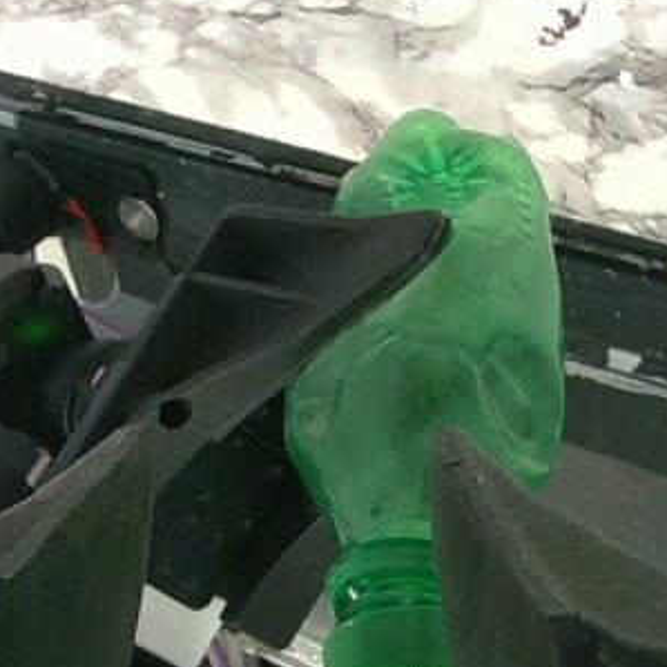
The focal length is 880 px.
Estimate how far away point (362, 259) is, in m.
0.208
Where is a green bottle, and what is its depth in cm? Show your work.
Pixel: (462, 349)
Edges: (289, 399), (551, 464)
Size in the image = sqrt((551 - 289)^2 + (464 - 399)^2) = 270 px
True size: about 5.9 cm
Distance = focal length * true size / size in the image = 880 * 5.9 / 270 = 19.2 cm
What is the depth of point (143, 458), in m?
0.134
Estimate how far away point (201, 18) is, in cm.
44.5
